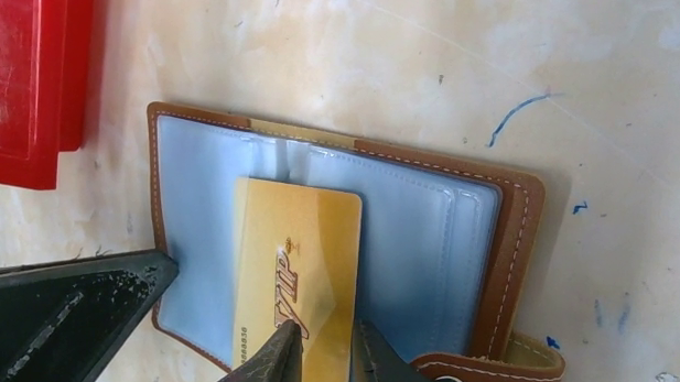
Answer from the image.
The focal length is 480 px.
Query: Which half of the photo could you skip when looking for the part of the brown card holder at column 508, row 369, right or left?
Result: left
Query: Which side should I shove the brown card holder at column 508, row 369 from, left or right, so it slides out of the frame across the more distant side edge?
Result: right
